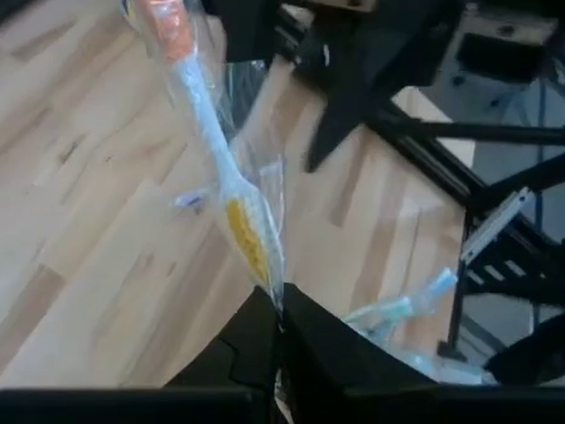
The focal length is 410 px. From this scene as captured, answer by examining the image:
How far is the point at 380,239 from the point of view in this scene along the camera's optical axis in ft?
2.084

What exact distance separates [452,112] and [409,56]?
267.3cm

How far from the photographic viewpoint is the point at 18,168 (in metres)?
0.384

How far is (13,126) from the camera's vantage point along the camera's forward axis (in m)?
0.395

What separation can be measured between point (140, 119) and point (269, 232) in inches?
16.88

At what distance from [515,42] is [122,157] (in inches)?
15.37

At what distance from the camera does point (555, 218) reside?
9.133 feet

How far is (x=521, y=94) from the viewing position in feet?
10.127

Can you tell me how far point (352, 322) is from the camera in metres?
0.546

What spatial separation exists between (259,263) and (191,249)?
1.211 ft

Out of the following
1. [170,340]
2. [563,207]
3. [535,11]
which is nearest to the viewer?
[535,11]

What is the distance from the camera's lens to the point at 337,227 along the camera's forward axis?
59.4 cm

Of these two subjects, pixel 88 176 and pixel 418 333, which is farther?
pixel 418 333

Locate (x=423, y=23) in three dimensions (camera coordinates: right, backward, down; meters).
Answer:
(0.050, -0.154, -0.068)

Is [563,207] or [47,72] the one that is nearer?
[47,72]

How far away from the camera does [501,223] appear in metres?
0.719

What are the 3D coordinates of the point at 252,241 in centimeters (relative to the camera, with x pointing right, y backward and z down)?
(-0.8, -10.3, 0.7)

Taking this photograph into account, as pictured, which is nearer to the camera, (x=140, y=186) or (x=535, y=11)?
(x=535, y=11)

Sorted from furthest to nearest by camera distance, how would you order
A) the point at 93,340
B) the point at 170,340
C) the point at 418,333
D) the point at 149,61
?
the point at 418,333
the point at 149,61
the point at 170,340
the point at 93,340

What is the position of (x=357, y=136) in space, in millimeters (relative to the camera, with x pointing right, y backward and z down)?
(121, -694, -124)

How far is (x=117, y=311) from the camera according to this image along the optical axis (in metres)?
0.390

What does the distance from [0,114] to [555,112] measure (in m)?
3.505

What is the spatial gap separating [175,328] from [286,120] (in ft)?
1.139
